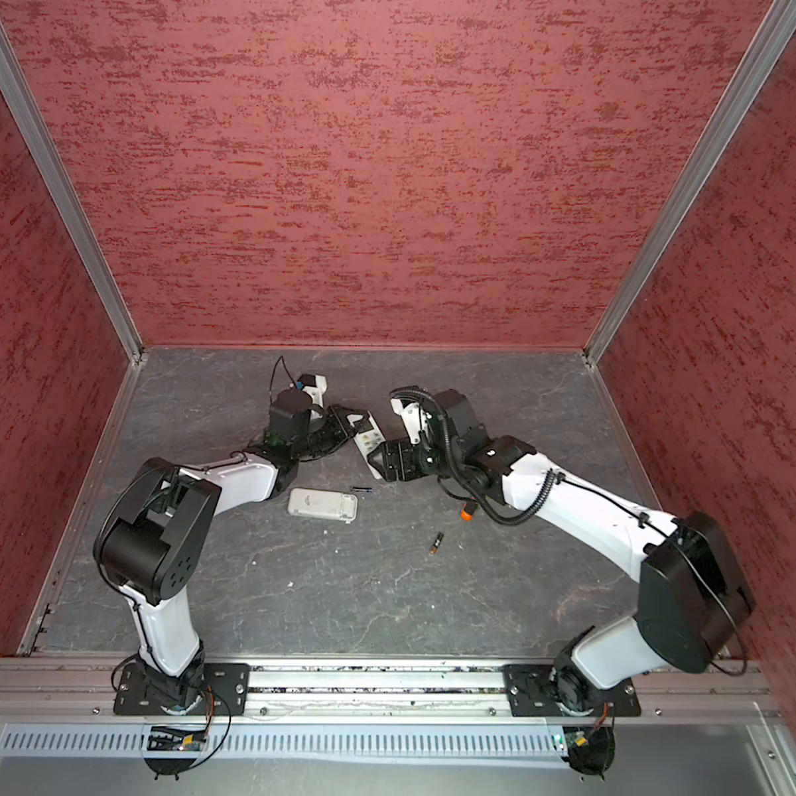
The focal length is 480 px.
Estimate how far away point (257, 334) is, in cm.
124.7
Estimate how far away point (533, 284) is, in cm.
111.7
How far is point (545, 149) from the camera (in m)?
0.883
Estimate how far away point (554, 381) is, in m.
1.182
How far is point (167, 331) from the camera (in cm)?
124.5
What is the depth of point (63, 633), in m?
0.809
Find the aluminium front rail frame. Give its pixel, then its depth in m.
(4, 690), 0.772 m
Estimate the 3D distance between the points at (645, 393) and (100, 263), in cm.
124.8
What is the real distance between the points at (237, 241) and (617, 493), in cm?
85.0
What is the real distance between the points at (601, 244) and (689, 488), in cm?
53.4
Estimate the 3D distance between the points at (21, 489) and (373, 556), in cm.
63.4
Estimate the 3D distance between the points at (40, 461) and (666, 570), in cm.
97.2
